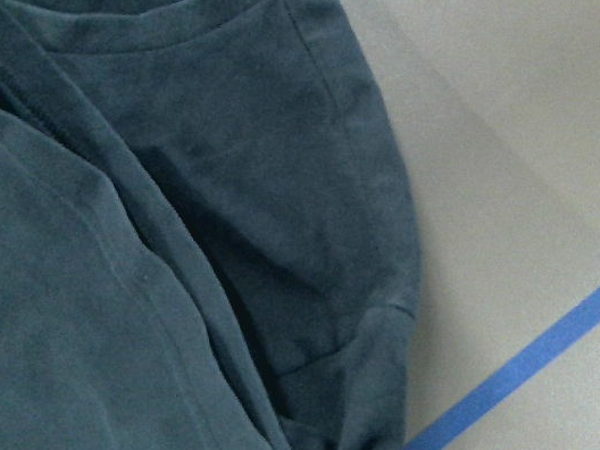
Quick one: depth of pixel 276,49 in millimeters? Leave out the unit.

190

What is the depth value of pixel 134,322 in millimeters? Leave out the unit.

191

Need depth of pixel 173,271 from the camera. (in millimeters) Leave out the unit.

190

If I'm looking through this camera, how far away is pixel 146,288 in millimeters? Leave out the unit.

189

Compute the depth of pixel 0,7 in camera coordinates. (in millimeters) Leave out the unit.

197

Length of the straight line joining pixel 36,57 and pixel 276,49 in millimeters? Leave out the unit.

90

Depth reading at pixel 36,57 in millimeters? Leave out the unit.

196

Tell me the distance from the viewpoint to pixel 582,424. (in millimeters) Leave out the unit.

196

